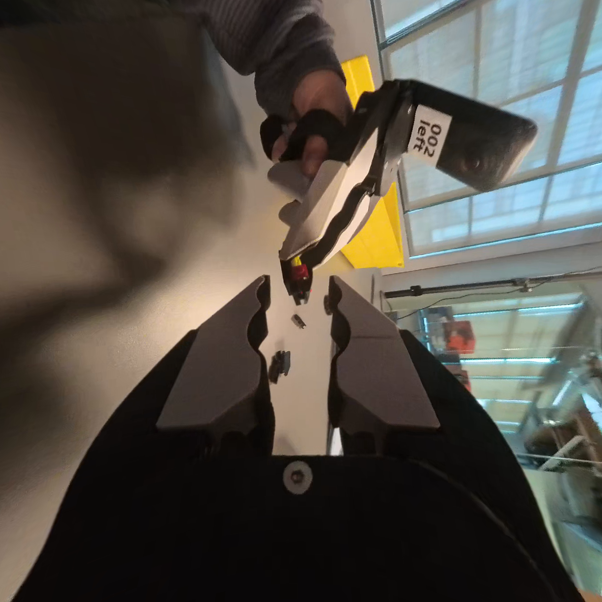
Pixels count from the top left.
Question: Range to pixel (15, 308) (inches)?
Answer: 3.7 in

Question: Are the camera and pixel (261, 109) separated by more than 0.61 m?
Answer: No

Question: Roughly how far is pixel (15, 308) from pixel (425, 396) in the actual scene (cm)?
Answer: 14.5 cm

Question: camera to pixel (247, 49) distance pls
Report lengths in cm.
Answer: 19.0 cm

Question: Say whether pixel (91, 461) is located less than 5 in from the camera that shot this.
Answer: Yes

